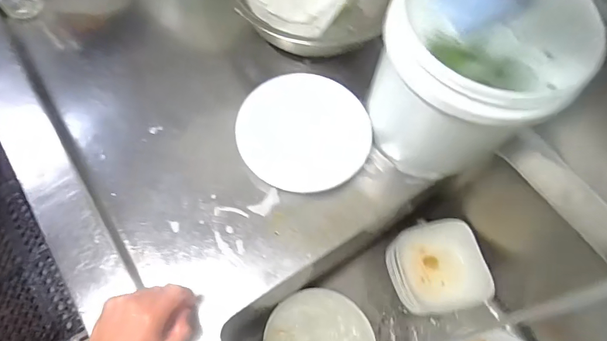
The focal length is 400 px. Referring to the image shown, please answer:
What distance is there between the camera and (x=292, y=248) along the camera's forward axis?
1.742ft

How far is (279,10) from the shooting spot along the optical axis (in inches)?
26.06

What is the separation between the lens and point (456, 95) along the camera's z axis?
43.7 cm

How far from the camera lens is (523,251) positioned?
0.80 metres

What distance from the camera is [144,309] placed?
0.41 metres

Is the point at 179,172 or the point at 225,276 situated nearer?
the point at 225,276

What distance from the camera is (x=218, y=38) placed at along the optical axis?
0.75 m

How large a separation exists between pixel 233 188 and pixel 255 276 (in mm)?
127

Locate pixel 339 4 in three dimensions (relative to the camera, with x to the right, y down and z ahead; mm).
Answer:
(57, -269, 675)

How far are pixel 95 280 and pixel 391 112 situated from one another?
455 millimetres

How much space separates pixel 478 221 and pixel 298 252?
496 millimetres

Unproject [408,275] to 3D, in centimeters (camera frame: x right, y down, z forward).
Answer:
(19.6, 20.0, 77.0)

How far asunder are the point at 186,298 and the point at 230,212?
0.14m

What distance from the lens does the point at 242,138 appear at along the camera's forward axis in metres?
0.58

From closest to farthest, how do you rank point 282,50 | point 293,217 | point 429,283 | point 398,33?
point 398,33
point 293,217
point 282,50
point 429,283

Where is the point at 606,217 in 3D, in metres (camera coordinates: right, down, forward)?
(0.439, 0.071, 0.623)

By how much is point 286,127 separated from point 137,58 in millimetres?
290

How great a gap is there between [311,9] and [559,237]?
0.57 m

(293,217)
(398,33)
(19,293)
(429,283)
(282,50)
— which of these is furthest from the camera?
(19,293)

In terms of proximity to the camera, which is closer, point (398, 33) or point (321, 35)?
point (398, 33)

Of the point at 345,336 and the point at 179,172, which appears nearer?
the point at 179,172

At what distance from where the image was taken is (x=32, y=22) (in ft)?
2.27

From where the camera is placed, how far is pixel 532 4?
486 mm
